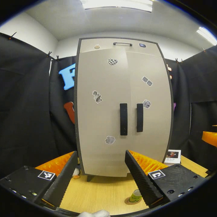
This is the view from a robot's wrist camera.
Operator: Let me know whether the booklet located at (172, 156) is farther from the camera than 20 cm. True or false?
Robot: True
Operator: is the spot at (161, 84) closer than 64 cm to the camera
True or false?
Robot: True
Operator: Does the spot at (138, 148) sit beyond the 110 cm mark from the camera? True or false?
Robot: False
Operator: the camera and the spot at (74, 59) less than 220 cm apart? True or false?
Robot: True
